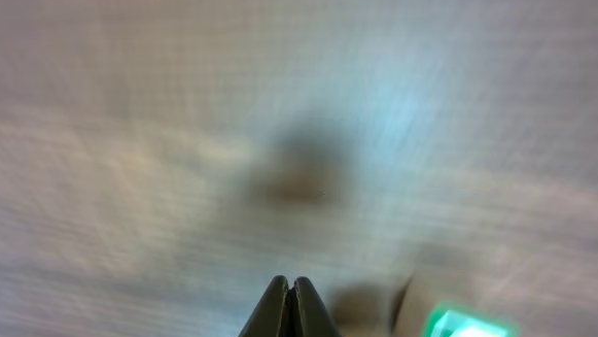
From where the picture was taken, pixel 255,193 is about 164 mm away.
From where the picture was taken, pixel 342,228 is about 160 mm away.
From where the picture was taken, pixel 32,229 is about 173 mm away.
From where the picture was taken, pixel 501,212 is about 155 mm away.
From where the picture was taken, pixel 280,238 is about 162 mm away.
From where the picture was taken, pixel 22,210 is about 173 mm away.
